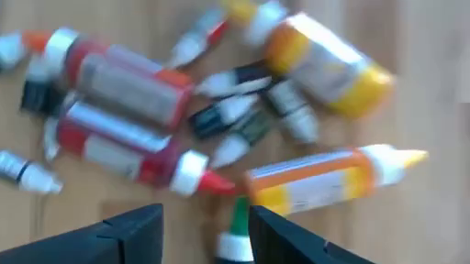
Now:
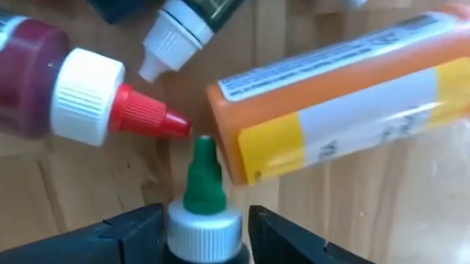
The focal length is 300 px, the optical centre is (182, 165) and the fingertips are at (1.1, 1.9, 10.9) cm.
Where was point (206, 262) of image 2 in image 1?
[239, 260]
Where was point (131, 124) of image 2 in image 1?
[208, 187]
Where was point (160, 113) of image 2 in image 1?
[220, 182]
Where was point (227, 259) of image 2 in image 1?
[250, 259]
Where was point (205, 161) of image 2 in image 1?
[240, 208]
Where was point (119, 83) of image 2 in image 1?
[206, 167]
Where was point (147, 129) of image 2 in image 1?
[214, 190]
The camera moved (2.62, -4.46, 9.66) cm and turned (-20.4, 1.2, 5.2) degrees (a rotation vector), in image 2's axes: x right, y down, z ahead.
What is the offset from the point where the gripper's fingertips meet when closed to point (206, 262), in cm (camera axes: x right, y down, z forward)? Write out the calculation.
Match in image 1: (239, 260)
Lens distortion: small
Without the rotation = (239, 260) rotated by (20.4, -1.2, -5.2) degrees = (233, 145)
Shift in y = 145 - 262 = -117 px
Pixels from centre = 145 - 165 = -20 px
Depth = (focal length * move down - pixels from centre * move ahead) / shift = (300 * (-4.46) - (-20) * 9.66) / (-117) = (-1338 - (-193.2)) / (-117) = -1144.8 / (-117) = 9.8 cm
Right of the camera = (x - centre x) * depth / focal length = (206 - 182) * 9.8 / 300 = 0.8 cm
Down from the camera = (y - centre y) * depth / focal length = (262 - 165) * 9.8 / 300 = 3.2 cm
From the fingertips = (right, down, depth) - fingertips = (0.8, 3.2, 9.8) - (1.1, 1.9, 10.9) = (-0.3, 1.3, -1.1) cm
Between the fingers? yes
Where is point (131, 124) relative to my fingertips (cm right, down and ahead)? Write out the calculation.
Match in image 1: (208, 187)
Lens distortion: small
Without the rotation = (208, 187) rotated by (20.4, -1.2, -5.2) degrees = (199, 76)
Shift in x = 199 - 131 = 68 px
Pixels from centre = 199 - 182 = 17 px
Depth = (focal length * move right - pixels from centre * move ahead) / shift = (300 * 2.62 - 17 * 9.66) / 68 = (786 - 164.22) / 68 = 621.78 / 68 = 9.1 cm
Right of the camera = (x - centre x) * depth / focal length = (131 - 182) * 9.1 / 300 = -1.5 cm
Down from the camera = (y - centre y) * depth / focal length = (124 - 165) * 9.1 / 300 = -1.2 cm
From the fingertips = (right, down, depth) - fingertips = (-1.5, -1.2, 9.1) - (1.1, 1.9, 10.9) = (-2.6, -3.1, -1.8) cm
Between the fingers? no
